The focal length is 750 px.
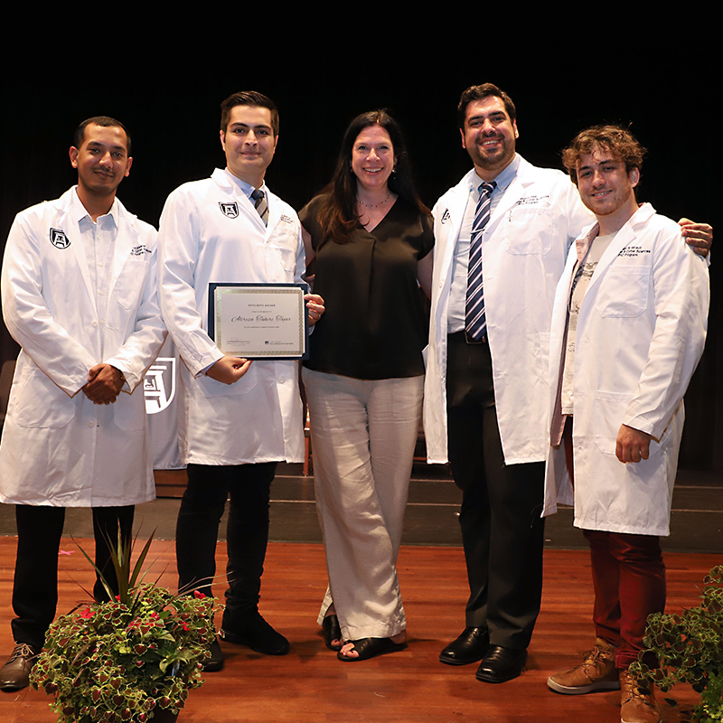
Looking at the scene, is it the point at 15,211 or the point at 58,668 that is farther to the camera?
the point at 15,211

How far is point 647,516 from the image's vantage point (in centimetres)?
196

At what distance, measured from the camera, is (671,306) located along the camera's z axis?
1963 mm

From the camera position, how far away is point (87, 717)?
5.28 ft

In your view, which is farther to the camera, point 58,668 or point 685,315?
point 685,315

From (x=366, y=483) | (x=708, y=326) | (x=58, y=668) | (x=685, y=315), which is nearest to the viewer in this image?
(x=58, y=668)

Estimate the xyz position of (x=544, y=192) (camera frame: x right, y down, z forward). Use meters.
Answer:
(0.57, -0.53, 2.34)

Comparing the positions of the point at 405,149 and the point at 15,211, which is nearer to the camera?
the point at 405,149

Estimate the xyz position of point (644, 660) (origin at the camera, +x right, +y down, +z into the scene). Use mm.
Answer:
(759, 800, 1998)

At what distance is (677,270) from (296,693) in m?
1.55

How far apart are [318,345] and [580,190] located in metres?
0.93

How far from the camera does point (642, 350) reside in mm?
2023

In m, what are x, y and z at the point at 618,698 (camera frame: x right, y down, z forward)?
(0.72, 0.94, 2.09)

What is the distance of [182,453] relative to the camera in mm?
2365

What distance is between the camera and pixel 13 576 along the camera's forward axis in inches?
123

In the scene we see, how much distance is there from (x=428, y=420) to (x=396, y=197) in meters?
0.76

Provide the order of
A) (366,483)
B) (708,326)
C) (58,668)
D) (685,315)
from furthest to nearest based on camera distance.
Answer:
(708,326) > (366,483) > (685,315) > (58,668)

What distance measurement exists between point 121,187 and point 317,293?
5117mm

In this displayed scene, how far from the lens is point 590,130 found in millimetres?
2133

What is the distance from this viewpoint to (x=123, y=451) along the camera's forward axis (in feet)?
7.38

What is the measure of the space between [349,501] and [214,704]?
71 cm

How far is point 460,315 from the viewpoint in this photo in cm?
235

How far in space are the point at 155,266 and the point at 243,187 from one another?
38 cm
